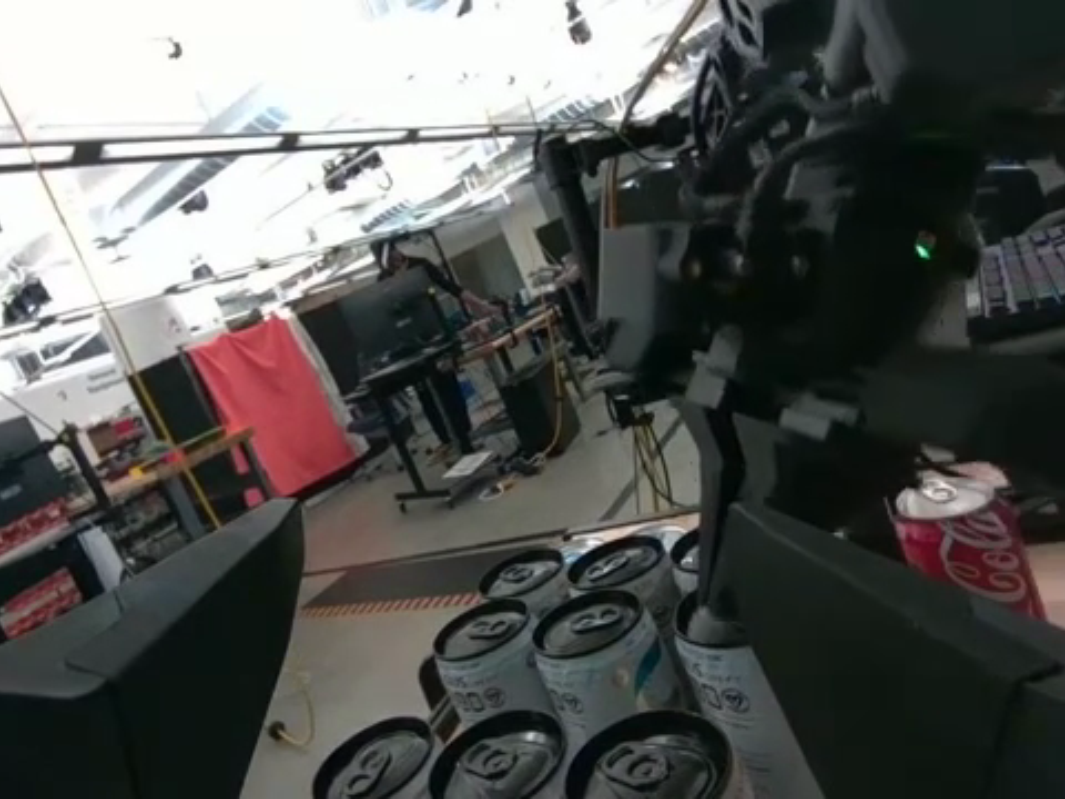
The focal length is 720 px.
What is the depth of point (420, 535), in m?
4.16
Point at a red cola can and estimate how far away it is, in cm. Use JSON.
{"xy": [959, 529], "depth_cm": 42.7}
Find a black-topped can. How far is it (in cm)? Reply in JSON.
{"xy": [378, 764], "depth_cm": 29.0}
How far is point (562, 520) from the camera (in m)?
3.50
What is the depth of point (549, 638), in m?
0.33
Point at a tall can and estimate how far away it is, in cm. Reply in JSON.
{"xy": [604, 658], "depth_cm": 30.5}
